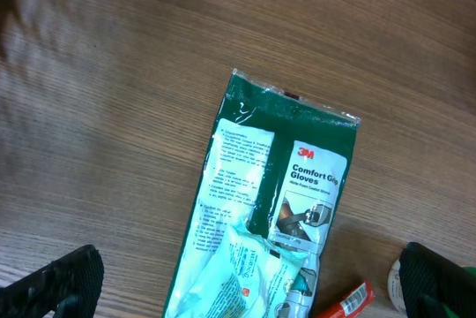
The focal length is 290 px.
**Question:** Give the along-axis distance from the fingertip plane to the green glove packet at (269, 220). Give it in millimetres. Roughly is fine. Write numbers in words.
**Answer:** one hundred thirty-four millimetres

**Question:** Side offset from my fingertips to the green glove packet at (269, 220) in millimetres? Roughly is fine. Write numbers in words.
**Answer:** fifteen millimetres right

